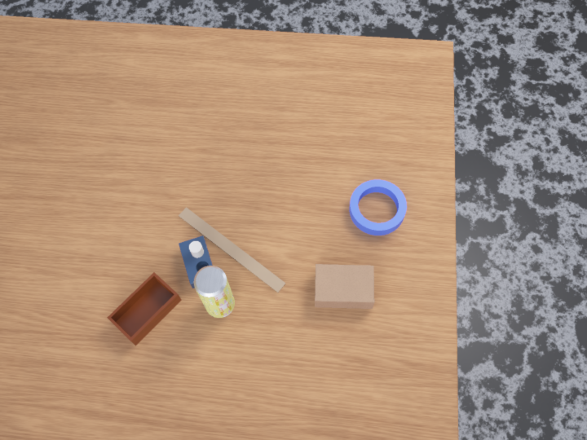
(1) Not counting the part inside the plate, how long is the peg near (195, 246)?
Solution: 1 in
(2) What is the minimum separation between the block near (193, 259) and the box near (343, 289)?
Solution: 7 in
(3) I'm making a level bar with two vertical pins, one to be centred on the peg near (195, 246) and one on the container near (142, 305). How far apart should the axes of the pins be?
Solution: 5 in
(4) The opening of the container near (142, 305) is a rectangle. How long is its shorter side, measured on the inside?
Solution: 2 in
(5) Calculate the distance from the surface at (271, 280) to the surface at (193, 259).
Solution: 6 in
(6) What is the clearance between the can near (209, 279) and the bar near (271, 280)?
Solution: 2 in
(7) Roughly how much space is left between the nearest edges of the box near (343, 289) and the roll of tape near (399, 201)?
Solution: 3 in
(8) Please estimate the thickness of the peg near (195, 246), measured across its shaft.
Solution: 1 in
